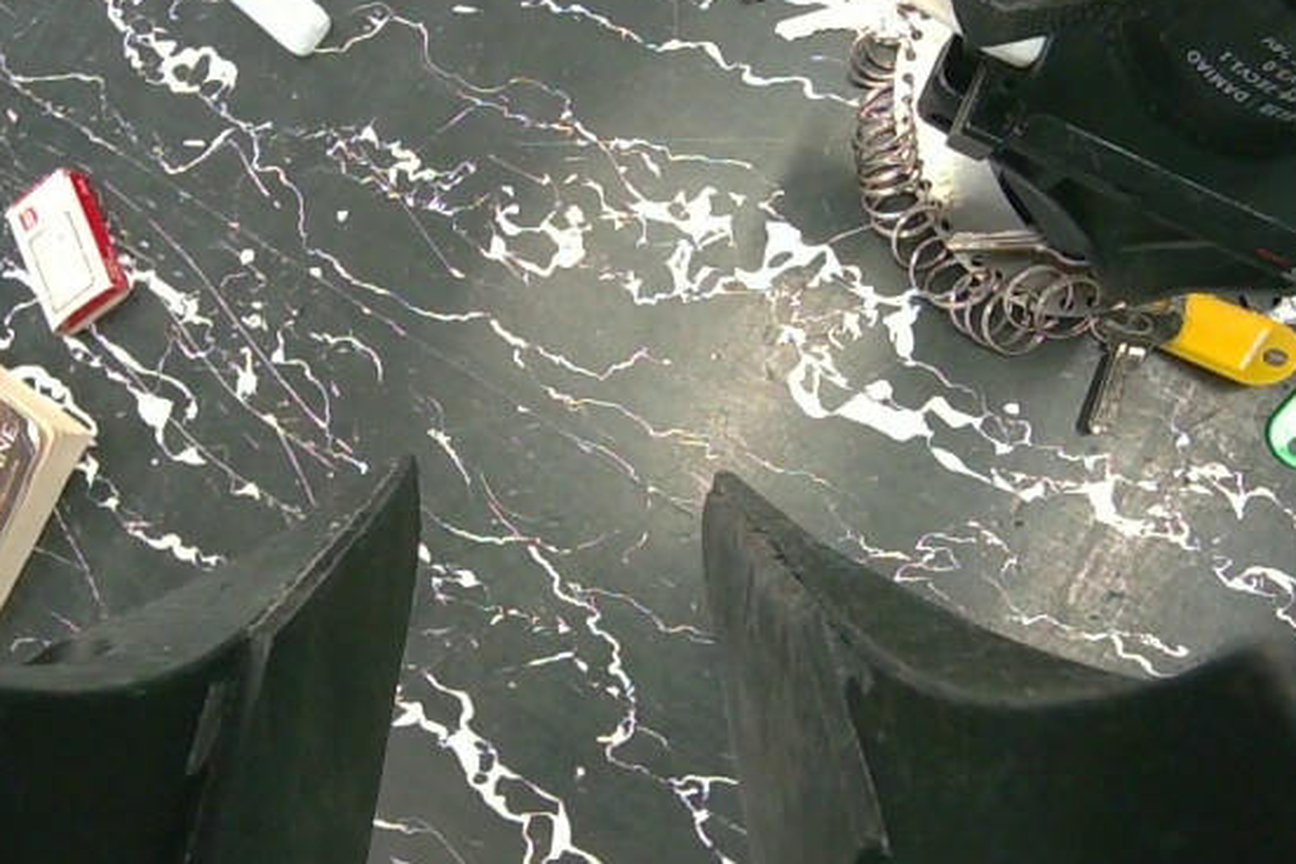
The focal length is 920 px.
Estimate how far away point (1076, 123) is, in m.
0.188
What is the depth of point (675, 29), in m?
0.363
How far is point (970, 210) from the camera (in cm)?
32.2
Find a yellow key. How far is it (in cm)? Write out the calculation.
Position in the image: (1238, 343)
Opposite edges: (1223, 374), (1250, 311)
Size in pixels = sqrt((1250 - 1223)**2 + (374 - 311)**2) = 69 px
Actual size ~ 2.1 cm
Depth = focal length * actual size / size in pixels = 920 * 2.1 / 69 = 28.0 cm
